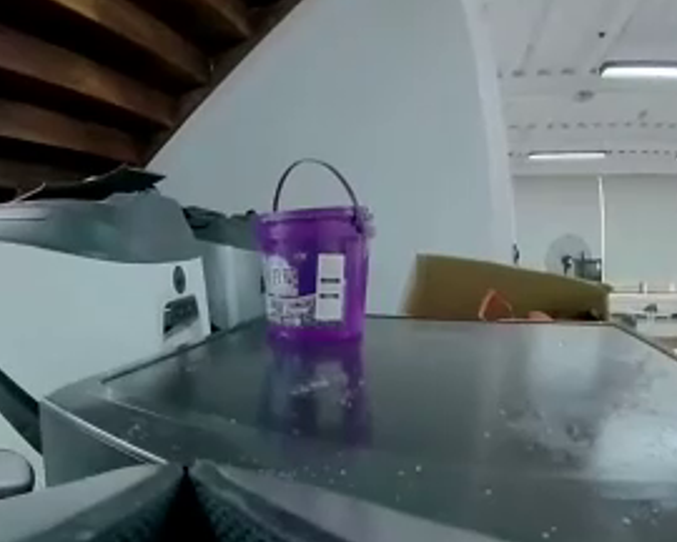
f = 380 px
For this image, determine the depth of pixel (x=417, y=282). (in meters)
=> 1.094
Is pixel (x=297, y=365) farther from the camera than pixel (x=141, y=94), or is it the other way around?
=> pixel (x=141, y=94)
Estimate the true distance between pixel (x=417, y=282) and pixel (x=116, y=397). (in meters)
=> 0.923
Between pixel (x=114, y=340) and pixel (x=116, y=397), which is further from where the shot was taken?
=> pixel (x=114, y=340)
Estimate depth: pixel (x=48, y=317). (in meters)
=> 0.425
What depth does the camera see pixel (x=149, y=184) at in meters?
=> 0.668
Distance from pixel (x=141, y=94) to pixel (x=48, y=317) in meters?
=> 1.395
